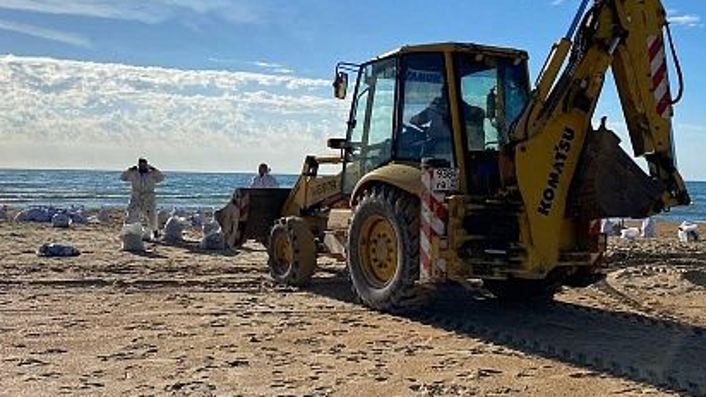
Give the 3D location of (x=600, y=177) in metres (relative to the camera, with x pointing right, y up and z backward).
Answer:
(2.10, 0.18, -7.36)

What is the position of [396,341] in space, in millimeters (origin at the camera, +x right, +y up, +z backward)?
(351, -1148, -6946)

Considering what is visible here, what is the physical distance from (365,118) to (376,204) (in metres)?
1.31

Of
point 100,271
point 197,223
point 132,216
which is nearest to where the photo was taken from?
point 100,271

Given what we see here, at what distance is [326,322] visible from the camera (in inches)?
305

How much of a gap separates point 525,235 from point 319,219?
3.65 meters

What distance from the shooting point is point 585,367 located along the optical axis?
613 cm

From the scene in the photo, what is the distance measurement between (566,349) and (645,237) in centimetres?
1428

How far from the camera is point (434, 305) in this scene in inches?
350

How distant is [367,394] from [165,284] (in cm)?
549

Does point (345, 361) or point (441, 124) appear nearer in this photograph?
point (345, 361)

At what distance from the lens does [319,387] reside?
212 inches

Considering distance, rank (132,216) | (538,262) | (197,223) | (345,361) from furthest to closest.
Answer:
1. (197,223)
2. (132,216)
3. (538,262)
4. (345,361)

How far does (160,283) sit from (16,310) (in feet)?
7.88

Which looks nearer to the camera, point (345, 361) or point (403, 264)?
point (345, 361)

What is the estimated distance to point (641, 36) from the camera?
7.19 meters

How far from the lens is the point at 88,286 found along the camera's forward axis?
991 cm

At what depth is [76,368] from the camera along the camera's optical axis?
5.77 m

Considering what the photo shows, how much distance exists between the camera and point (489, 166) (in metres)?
8.08

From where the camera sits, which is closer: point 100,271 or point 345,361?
point 345,361

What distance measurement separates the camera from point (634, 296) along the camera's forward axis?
32.5ft

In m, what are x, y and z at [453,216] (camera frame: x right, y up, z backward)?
(0.88, -0.16, -7.64)

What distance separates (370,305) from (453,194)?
1461 millimetres
